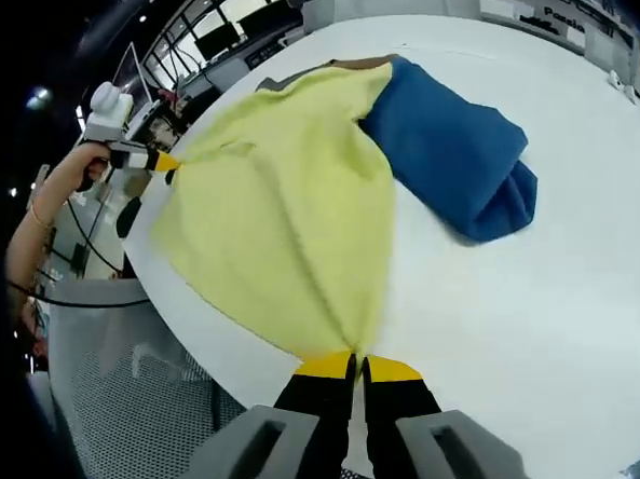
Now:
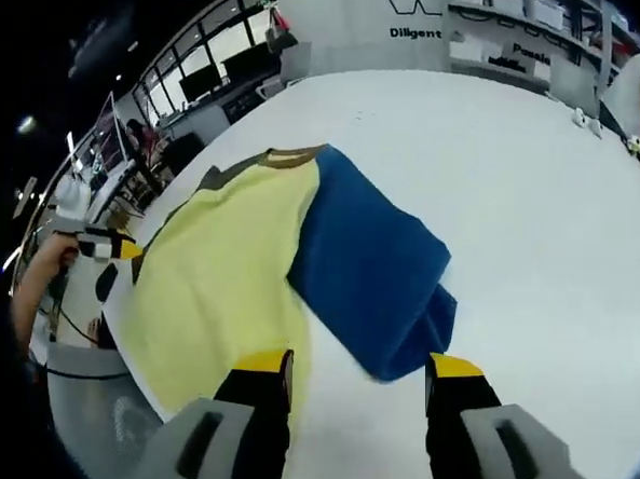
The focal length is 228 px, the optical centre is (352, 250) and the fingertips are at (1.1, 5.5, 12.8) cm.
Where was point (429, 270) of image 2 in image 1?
[509, 147]
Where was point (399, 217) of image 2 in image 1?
[473, 107]
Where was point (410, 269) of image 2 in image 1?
[489, 145]
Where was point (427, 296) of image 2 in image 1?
[510, 166]
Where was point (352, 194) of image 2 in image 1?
[422, 90]
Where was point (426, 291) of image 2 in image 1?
[508, 162]
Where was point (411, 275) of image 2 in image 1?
[491, 150]
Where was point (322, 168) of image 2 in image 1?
[394, 68]
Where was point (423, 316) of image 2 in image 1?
[507, 183]
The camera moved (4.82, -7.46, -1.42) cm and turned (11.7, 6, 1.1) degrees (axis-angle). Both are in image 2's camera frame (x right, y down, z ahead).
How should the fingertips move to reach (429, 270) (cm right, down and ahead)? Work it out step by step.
Match in image 1: (509, 147)
Lens distortion: too large to triangulate
Depth ≈ 17.9 cm
Right of the camera ≈ 6.3 cm
Down from the camera ≈ 1.6 cm
From the fingertips = (right, down, depth) − fingertips = (6.3, 1.6, 17.9) − (1.1, 5.5, 12.8) = (5.2, -3.9, 5.1) cm
Would the fingertips close on that exact spot? no
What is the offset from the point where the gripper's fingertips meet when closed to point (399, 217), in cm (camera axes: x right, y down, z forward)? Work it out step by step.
Match in image 1: (473, 107)
Lens distortion: too large to triangulate
Depth ≈ 22.4 cm
Right of the camera ≈ 4.7 cm
Down from the camera ≈ -3.4 cm
From the fingertips = (right, down, depth) − fingertips = (4.7, -3.4, 22.4) − (1.1, 5.5, 12.8) = (3.6, -8.9, 9.6) cm
Would the fingertips close on that exact spot? no
